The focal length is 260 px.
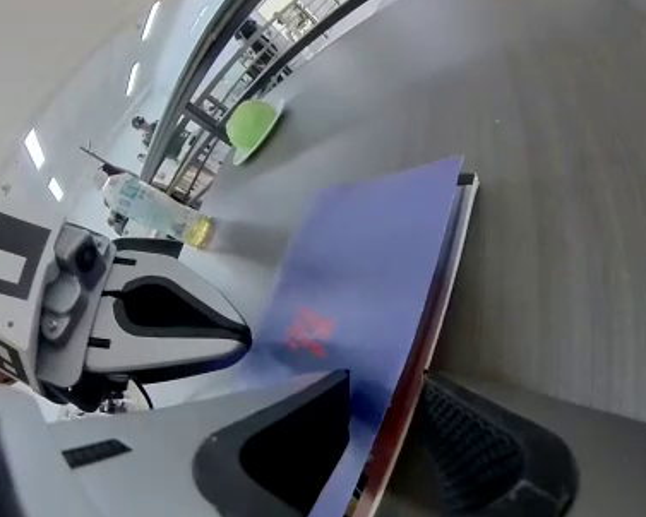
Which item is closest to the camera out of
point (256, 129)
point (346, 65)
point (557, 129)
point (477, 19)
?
point (557, 129)

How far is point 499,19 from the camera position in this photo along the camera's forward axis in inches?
5.77

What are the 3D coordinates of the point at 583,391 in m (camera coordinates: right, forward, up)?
(0.084, 0.054, -0.047)

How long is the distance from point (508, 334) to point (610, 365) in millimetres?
40

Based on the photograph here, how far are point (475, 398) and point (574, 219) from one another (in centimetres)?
8.3

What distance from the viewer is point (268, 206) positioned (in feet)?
0.990

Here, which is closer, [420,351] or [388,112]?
[420,351]

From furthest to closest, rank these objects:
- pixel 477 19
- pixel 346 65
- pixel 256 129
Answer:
pixel 256 129
pixel 346 65
pixel 477 19

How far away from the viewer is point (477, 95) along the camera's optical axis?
0.448 feet

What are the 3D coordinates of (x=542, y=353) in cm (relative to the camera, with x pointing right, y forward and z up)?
(7.7, 6.9, -3.6)

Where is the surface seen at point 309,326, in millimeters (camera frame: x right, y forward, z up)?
(-9, 162, -42)

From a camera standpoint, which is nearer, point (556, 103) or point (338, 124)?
point (556, 103)

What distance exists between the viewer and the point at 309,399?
3.47 inches

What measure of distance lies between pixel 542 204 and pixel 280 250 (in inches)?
8.06

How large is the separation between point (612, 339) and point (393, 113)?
21.5 centimetres

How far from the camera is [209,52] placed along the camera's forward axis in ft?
2.136

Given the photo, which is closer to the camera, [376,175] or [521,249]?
[521,249]

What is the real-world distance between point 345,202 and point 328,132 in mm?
131

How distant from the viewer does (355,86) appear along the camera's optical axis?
0.903 ft

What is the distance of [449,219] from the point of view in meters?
0.115

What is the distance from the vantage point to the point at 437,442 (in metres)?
0.088

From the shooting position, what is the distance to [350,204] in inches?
6.98

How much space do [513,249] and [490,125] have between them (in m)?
0.083
